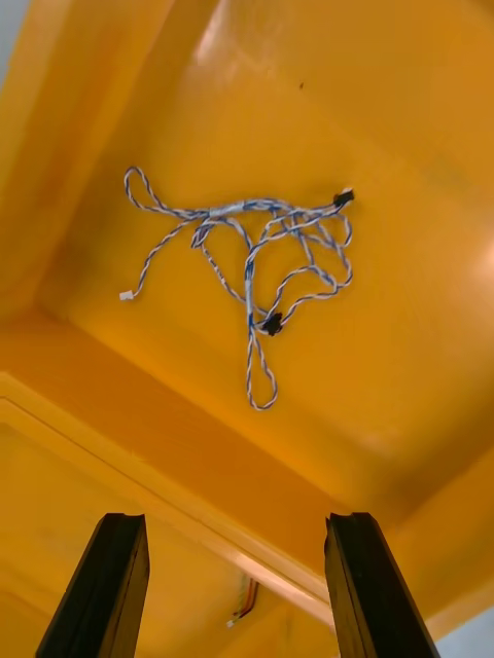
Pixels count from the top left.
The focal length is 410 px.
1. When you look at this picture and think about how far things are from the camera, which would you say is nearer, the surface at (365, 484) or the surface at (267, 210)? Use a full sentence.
Comparing the surface at (365, 484) and the surface at (267, 210), the smaller distance from the camera belongs to the surface at (267, 210).
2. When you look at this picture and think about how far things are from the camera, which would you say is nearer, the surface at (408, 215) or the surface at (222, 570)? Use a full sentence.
Comparing the surface at (408, 215) and the surface at (222, 570), the smaller distance from the camera belongs to the surface at (408, 215).
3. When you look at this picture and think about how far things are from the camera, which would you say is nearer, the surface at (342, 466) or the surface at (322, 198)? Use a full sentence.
Comparing the surface at (342, 466) and the surface at (322, 198), the smaller distance from the camera belongs to the surface at (322, 198).
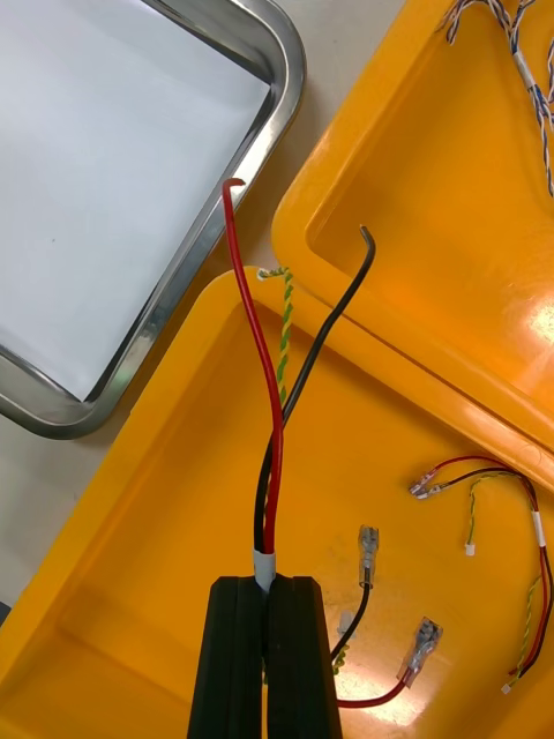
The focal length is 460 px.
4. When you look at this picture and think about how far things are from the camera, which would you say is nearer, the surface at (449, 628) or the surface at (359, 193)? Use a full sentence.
Comparing the surface at (449, 628) and the surface at (359, 193), the smaller distance from the camera belongs to the surface at (359, 193).
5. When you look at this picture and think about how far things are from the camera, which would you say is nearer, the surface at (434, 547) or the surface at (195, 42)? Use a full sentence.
Comparing the surface at (434, 547) and the surface at (195, 42), the smaller distance from the camera belongs to the surface at (195, 42).
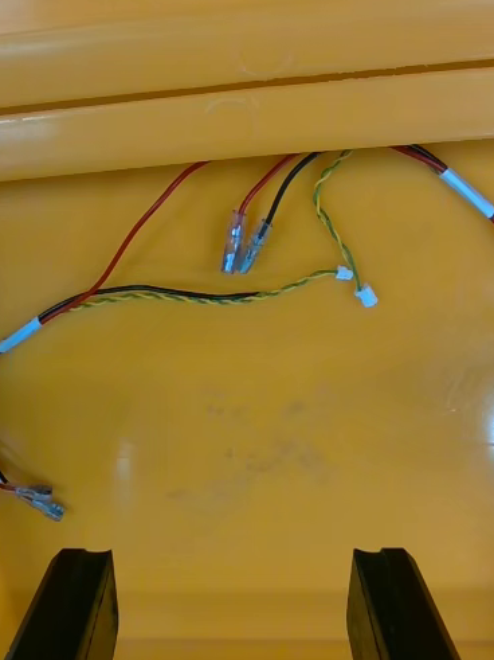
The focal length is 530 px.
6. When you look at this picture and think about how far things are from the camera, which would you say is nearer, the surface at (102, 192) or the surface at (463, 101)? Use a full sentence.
Comparing the surface at (102, 192) and the surface at (463, 101), the smaller distance from the camera belongs to the surface at (463, 101).
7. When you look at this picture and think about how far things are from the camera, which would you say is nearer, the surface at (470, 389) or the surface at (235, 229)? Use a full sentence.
Comparing the surface at (470, 389) and the surface at (235, 229), the smaller distance from the camera belongs to the surface at (235, 229).
